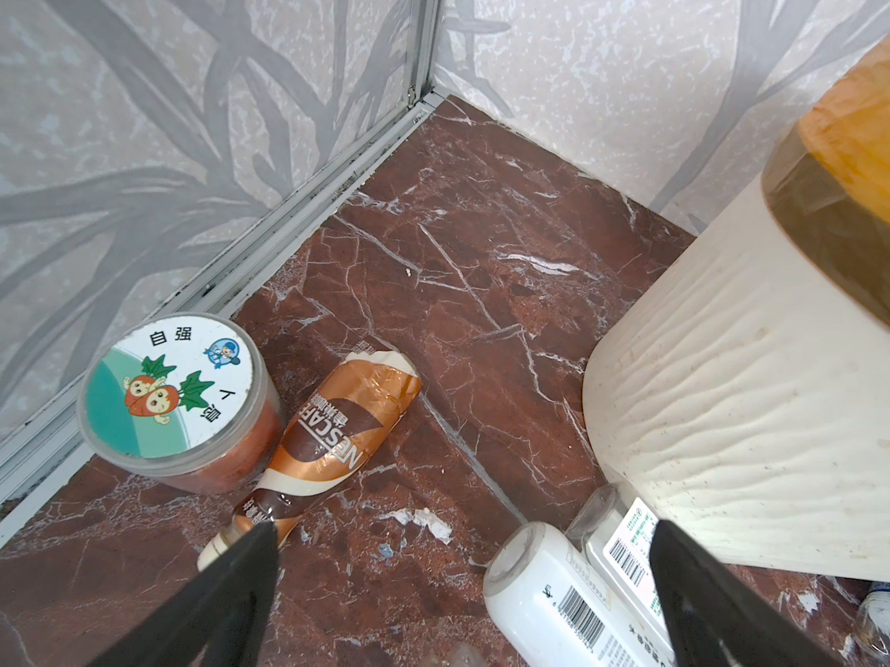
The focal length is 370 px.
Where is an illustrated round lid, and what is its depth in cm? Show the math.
Location: (169, 383)
Opposite edges: (138, 327), (198, 446)
Size in pixels = √((198 - 138)² + (446 - 327)²) = 133 px
True size ≈ 7.4 cm
Distance = focal length · true size / size in pixels = 370 · 7.4 / 133 = 20.6 cm
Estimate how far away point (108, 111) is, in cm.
24.1
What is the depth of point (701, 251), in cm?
24.1
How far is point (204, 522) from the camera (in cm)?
24.6
